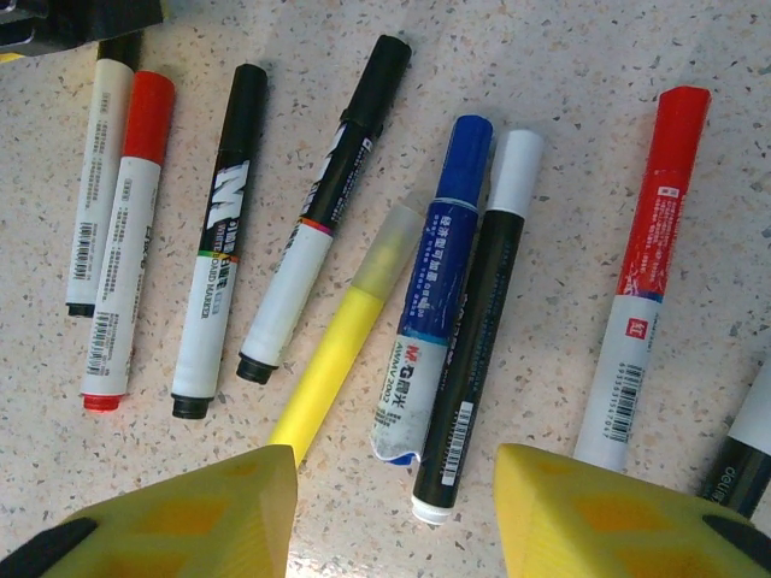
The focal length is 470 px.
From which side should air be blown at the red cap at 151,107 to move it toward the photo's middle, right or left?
Left.
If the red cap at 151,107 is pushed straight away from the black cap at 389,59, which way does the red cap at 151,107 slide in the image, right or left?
Left.
